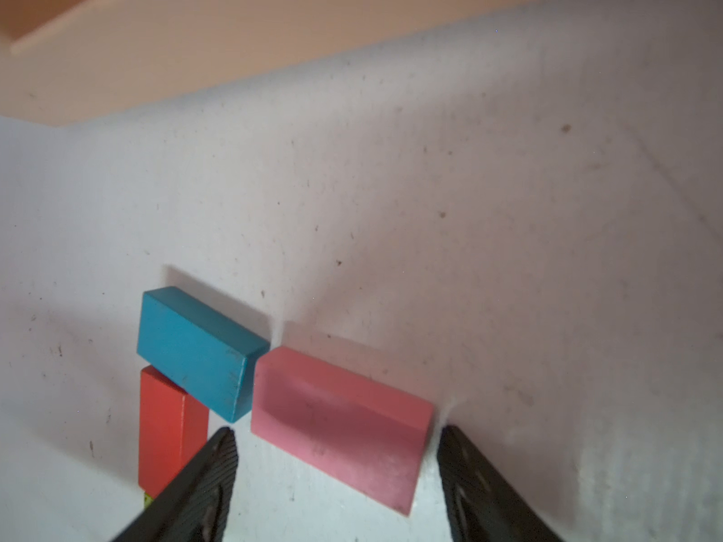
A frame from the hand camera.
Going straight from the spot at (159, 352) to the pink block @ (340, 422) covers 3.5 in.
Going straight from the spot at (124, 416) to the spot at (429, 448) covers 6.7 in.
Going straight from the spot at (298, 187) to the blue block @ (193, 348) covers 3.0 in.
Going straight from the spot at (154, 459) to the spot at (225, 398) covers 2.5 in.
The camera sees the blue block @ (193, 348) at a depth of 4.7 in.
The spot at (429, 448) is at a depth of 4.1 in.
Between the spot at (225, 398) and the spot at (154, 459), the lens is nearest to the spot at (225, 398).
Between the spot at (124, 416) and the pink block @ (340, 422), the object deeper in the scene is the spot at (124, 416).
